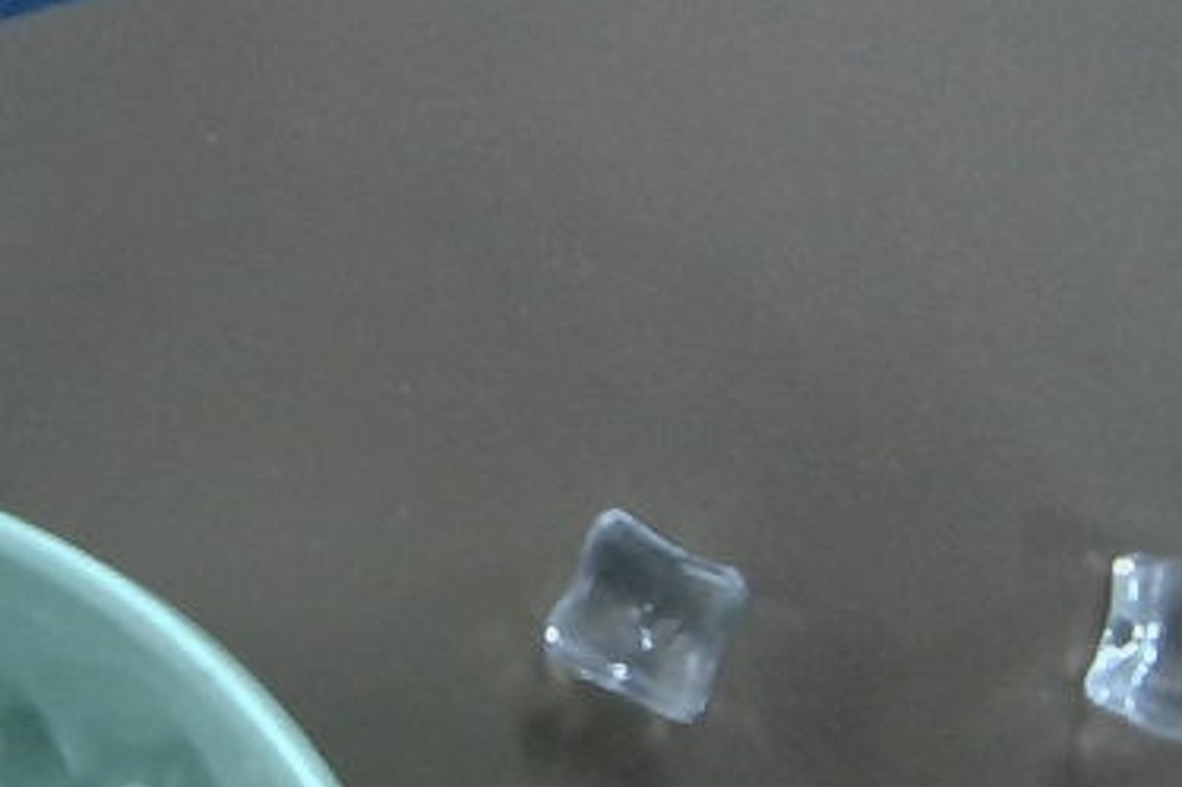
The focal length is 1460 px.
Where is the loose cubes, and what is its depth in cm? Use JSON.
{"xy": [643, 611], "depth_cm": 17.8}
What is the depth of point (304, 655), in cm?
18.4
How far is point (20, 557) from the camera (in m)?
0.146
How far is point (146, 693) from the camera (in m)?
0.179
